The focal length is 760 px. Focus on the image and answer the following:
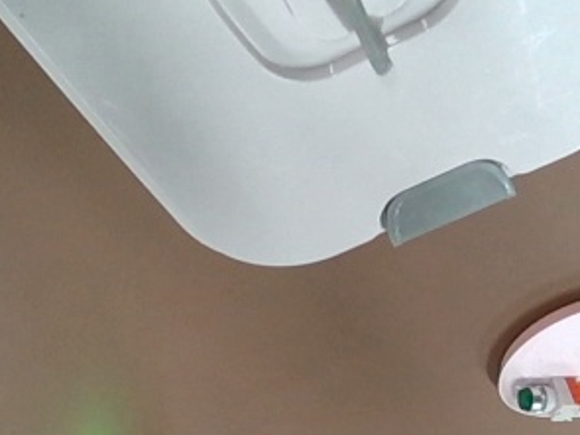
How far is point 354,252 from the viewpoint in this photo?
619mm

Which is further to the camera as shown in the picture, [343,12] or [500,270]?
[500,270]

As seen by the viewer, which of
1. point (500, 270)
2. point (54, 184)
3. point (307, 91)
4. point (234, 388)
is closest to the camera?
point (307, 91)

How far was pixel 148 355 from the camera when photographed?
0.668 meters

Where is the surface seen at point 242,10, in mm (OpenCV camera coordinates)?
(-17, -76, 297)

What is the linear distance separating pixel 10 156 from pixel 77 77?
22.5 cm

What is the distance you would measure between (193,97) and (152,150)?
32 millimetres

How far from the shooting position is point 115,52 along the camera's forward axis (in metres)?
0.303

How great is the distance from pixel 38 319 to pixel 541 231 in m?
0.420

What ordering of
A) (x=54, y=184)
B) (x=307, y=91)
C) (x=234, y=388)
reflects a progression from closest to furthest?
(x=307, y=91) → (x=54, y=184) → (x=234, y=388)

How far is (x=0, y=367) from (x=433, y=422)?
0.450 metres

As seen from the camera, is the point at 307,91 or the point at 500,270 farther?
the point at 500,270

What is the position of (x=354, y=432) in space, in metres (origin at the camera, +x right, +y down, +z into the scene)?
(0.071, 0.234, 0.808)

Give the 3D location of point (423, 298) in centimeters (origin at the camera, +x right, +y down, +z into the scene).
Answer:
(11.9, 7.2, 67.0)

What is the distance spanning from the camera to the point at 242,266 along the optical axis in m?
0.611

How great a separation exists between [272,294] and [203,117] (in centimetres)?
33.1

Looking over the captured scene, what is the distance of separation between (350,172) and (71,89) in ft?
0.407

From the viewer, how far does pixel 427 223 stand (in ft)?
1.237

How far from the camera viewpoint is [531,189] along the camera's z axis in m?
0.597

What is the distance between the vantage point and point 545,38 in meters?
0.319

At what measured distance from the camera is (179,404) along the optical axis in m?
0.727

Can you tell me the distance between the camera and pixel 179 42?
0.992 ft
